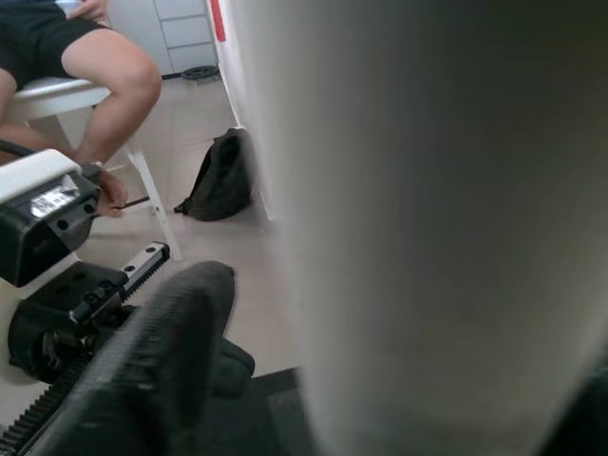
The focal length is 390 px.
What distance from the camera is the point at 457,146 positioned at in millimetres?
47

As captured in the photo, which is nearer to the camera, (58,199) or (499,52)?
(499,52)

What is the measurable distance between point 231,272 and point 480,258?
0.056 m

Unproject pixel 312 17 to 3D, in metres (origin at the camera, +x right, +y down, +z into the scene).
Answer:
(0.001, -0.023, 0.043)

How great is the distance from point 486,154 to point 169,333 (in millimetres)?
56

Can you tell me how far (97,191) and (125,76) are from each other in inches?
33.28

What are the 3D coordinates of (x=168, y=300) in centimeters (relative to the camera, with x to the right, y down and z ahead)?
(-2.5, 1.4, 7.2)

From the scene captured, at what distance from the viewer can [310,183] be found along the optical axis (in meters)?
0.054

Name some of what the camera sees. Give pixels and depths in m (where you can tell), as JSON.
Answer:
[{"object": "leg", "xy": [447, 219], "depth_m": 0.052}, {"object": "dark backpack", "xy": [223, 176]}]

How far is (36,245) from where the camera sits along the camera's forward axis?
16.8 centimetres

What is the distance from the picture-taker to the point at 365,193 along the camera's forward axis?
0.170 ft

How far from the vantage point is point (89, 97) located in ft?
3.016

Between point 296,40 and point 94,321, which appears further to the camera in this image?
point 94,321

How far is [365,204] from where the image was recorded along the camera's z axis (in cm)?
5.3

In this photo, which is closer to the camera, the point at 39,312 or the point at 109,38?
the point at 39,312

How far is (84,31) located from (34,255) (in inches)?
36.80

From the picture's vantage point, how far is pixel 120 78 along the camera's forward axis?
2.964 ft

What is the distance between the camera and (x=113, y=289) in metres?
0.196
